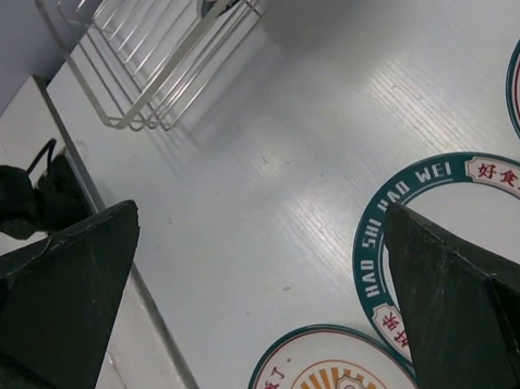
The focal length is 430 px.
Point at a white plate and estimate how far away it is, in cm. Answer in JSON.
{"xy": [325, 373], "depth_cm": 43.0}
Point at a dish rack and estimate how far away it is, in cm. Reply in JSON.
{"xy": [138, 48], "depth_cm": 65.7}
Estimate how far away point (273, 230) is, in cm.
49.0
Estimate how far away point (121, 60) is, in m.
0.674
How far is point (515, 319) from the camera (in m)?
0.067
